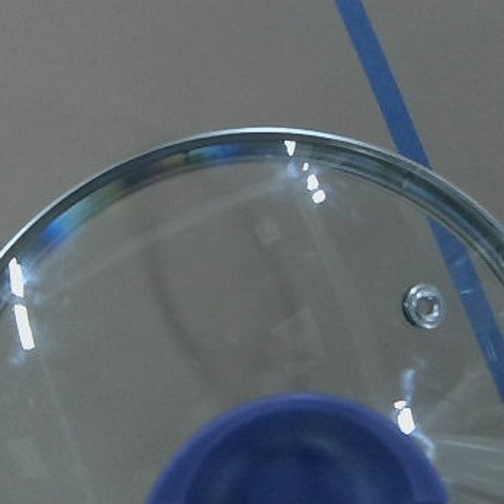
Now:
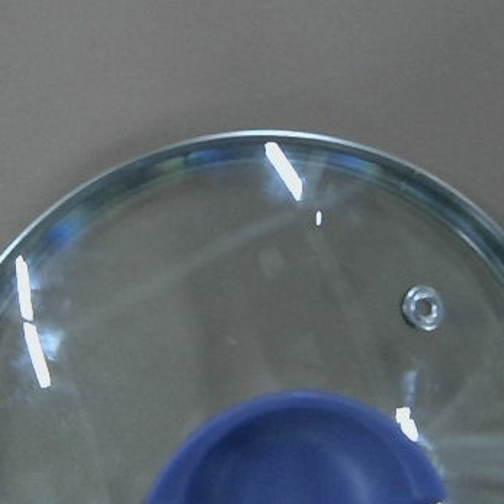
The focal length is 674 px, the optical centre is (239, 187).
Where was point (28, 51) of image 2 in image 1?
out of view
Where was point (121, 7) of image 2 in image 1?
out of view
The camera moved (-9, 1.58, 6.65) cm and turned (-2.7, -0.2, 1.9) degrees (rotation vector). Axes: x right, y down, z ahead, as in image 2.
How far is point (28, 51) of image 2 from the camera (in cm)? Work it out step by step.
Match in image 1: out of view, so can't triangulate
Estimated depth ≈ 19.0 cm
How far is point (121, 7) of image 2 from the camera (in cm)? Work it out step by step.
Match in image 1: out of view, so can't triangulate
Estimated depth ≈ 19.2 cm
